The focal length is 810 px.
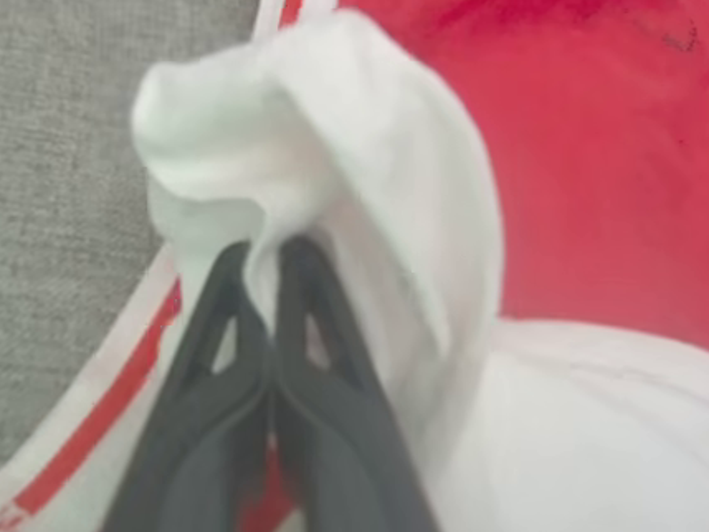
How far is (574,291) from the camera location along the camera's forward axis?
0.508 feet

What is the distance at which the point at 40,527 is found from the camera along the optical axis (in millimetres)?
109

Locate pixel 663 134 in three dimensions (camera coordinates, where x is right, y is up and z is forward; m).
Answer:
(0.069, 0.030, 0.186)

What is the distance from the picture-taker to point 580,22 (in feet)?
0.614

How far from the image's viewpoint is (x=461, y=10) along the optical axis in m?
0.173

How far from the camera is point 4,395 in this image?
11.6 centimetres

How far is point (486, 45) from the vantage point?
176 millimetres

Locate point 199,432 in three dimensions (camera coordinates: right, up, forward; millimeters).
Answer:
(-15, -15, 77)

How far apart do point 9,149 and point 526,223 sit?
9.3 cm

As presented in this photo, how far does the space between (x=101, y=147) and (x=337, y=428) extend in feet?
0.275

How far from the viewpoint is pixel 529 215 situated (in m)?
0.157

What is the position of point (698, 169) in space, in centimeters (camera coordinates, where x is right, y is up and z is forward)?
(7.7, 2.2, 18.8)

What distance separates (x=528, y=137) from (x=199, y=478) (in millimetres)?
116

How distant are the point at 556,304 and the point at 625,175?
0.137 ft

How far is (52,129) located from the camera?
13.8cm

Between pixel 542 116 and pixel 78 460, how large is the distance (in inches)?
4.49

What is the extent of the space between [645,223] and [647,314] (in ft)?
0.073

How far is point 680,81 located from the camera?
0.194 meters
